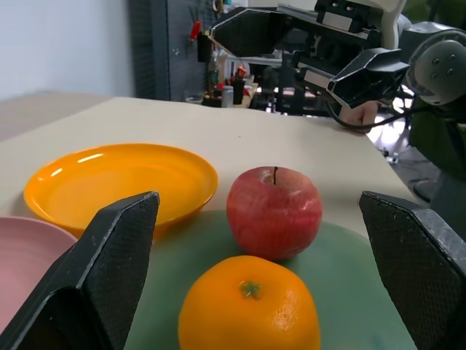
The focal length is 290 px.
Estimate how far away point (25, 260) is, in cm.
20.8
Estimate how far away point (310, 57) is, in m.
0.201
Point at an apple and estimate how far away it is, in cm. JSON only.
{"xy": [274, 204], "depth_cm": 20.8}
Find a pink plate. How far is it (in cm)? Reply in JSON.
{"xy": [33, 243], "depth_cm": 21.4}
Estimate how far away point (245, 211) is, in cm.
21.4
